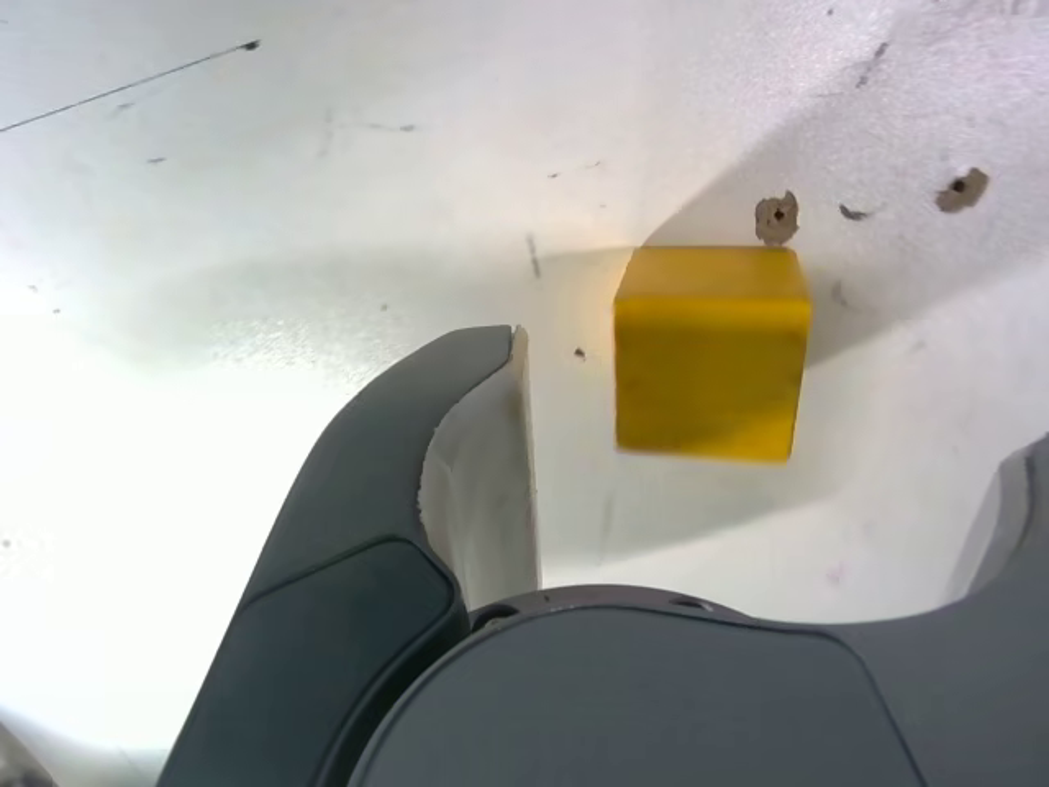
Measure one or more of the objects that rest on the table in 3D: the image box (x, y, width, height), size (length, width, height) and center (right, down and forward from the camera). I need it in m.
- yellow cube: [615, 248, 196, 214], [0.039, 0.039, 0.042], [0.045, -0.013, 0.159] m

